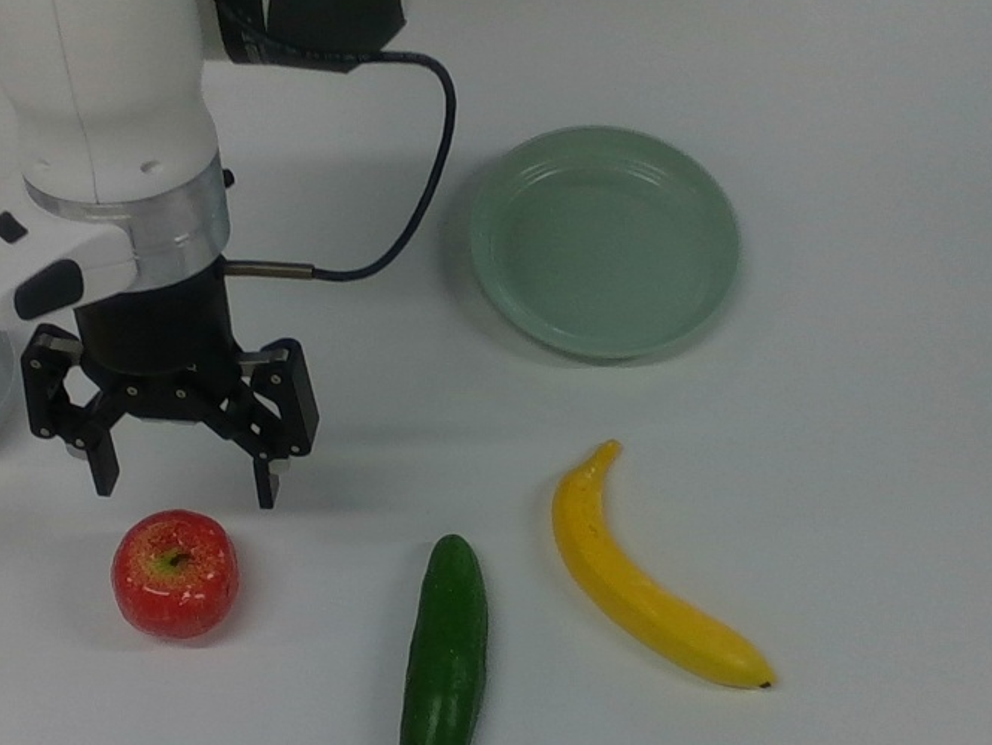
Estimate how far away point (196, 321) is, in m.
0.626
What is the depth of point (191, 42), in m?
0.540
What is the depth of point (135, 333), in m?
0.618
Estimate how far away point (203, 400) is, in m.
0.670
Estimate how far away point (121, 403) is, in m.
0.678
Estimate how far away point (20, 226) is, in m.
0.573
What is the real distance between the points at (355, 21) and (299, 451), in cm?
21.9
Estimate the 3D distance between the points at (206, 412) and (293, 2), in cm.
20.7
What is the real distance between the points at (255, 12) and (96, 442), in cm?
25.1
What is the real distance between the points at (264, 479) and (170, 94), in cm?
23.6
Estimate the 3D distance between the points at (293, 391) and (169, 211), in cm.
12.7
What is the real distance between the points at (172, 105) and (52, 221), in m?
0.074
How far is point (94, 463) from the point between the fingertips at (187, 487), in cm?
5.3
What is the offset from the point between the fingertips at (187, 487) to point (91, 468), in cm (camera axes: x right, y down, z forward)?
-4.9, -1.1, -1.7
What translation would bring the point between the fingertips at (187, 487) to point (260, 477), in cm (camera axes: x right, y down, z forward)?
4.4, -0.7, -3.1
